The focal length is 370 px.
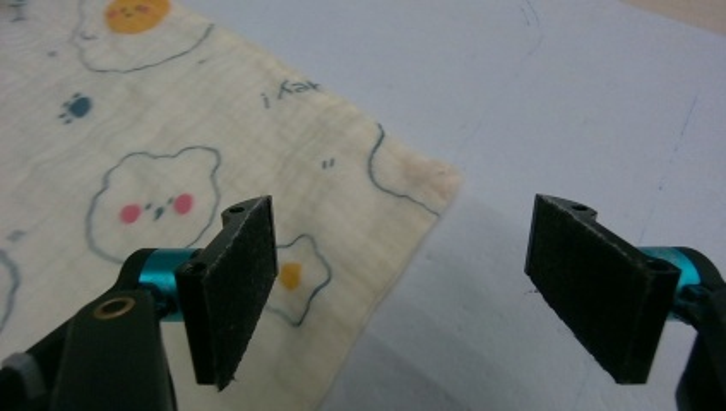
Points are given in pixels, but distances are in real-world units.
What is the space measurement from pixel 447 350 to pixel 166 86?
0.168 m

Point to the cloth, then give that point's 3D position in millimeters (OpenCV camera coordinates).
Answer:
(172,129), at (-84, -33, 163)

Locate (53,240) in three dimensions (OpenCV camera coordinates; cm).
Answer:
(-11.6, 1.3, 13.9)

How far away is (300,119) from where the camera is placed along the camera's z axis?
0.163m

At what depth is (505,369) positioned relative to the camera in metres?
0.113

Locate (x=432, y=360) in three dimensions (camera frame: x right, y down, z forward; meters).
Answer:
(0.022, 0.048, 0.115)

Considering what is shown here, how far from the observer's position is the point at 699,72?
0.553 ft

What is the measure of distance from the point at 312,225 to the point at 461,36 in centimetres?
12.3

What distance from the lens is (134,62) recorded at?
0.605 ft

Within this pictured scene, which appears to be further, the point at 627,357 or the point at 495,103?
the point at 495,103

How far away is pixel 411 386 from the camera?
11.2 centimetres

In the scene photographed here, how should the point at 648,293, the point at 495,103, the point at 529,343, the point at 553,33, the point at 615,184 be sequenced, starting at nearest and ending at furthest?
the point at 648,293, the point at 529,343, the point at 615,184, the point at 495,103, the point at 553,33

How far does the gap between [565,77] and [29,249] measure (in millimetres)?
232

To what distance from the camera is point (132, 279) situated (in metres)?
0.071

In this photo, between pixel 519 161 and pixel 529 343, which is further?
pixel 519 161

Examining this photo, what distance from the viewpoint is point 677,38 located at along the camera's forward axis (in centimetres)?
17.9

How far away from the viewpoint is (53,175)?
0.502 ft

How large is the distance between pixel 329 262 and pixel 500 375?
0.065 meters
